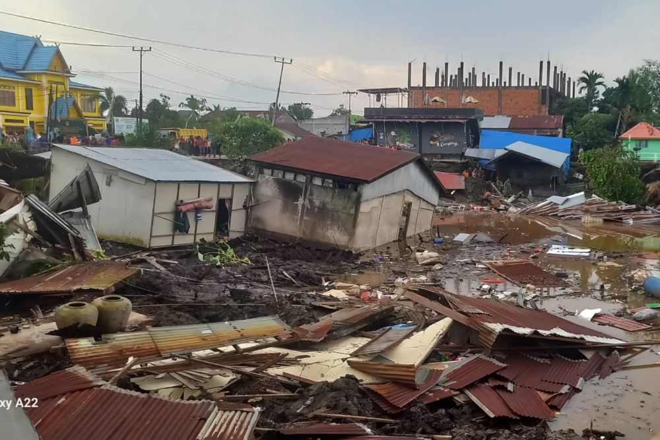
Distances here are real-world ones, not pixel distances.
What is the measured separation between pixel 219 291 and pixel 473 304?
524 centimetres

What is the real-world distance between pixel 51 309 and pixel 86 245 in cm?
380

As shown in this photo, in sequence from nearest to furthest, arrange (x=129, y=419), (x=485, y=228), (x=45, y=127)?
(x=129, y=419) < (x=485, y=228) < (x=45, y=127)

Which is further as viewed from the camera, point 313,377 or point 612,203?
point 612,203

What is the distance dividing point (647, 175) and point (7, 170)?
3305cm

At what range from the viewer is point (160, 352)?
22.9ft

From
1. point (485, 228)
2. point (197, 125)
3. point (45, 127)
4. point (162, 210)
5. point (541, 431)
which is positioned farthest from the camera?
point (197, 125)

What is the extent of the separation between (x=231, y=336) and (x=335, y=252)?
918 cm

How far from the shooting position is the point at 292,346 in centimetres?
808

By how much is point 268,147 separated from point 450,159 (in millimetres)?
16558

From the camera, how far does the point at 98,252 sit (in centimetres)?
1250

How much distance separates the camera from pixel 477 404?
22.3 ft

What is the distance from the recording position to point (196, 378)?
6.47m

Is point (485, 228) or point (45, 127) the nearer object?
point (485, 228)

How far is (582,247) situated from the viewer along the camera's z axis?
20.0 metres

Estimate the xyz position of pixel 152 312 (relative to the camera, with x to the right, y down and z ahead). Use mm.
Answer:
(-3075, 1597, 9625)

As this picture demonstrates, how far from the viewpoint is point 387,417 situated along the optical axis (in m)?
6.34

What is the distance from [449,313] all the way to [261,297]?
4.07 metres

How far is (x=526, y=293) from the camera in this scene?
44.6 ft

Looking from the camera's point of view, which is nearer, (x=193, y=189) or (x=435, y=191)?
(x=193, y=189)

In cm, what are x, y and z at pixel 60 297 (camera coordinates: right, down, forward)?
(-463, 134, 957)

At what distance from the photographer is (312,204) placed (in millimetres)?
17875

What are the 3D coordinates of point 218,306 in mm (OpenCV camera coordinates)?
(-2053, 1587, 10219)
